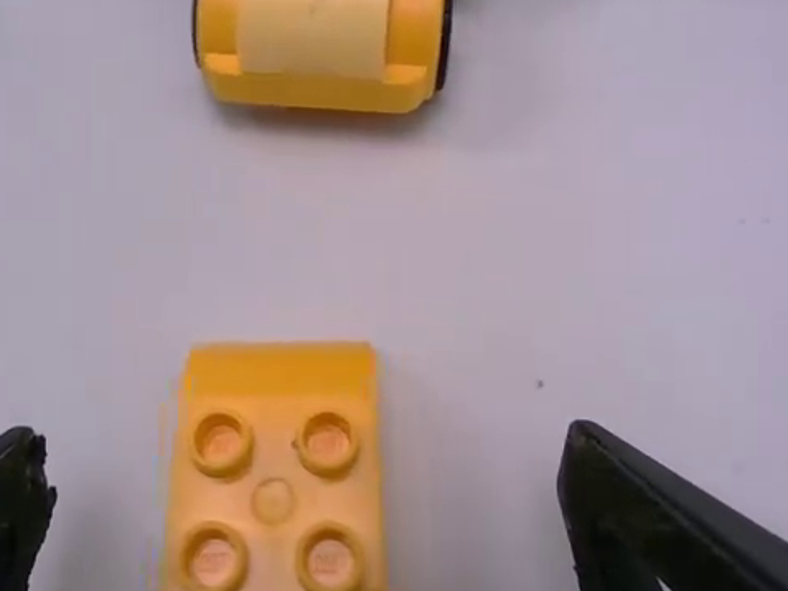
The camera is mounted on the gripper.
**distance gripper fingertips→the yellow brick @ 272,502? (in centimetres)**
0.7 cm.

